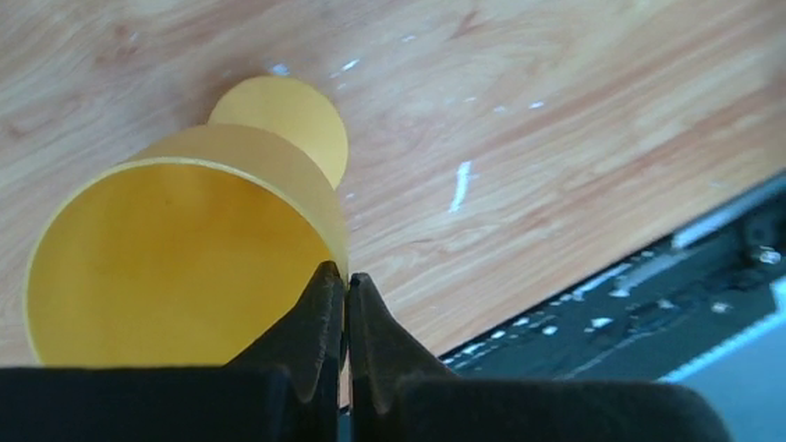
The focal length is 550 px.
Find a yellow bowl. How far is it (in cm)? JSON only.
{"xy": [174, 258], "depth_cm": 17.7}
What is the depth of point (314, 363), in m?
0.082
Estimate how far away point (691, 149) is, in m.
0.388
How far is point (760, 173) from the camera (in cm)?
40.8
